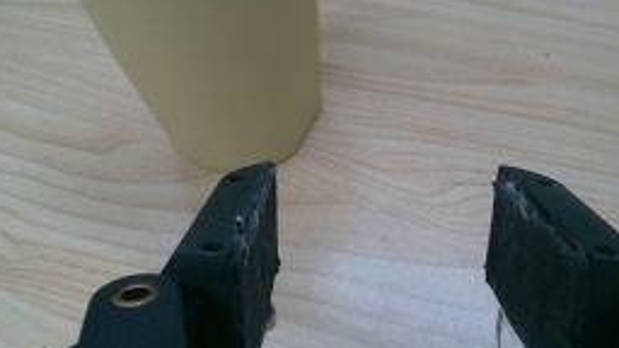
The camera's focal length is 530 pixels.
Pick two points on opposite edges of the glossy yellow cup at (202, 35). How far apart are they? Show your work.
Actual span ≈ 7.7 cm
Opposite edges: (102, 35), (317, 35)
Span in the image = 317 − 102 = 215 px
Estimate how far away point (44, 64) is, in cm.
29.7
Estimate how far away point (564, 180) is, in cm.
21.2
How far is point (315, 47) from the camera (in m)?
0.214
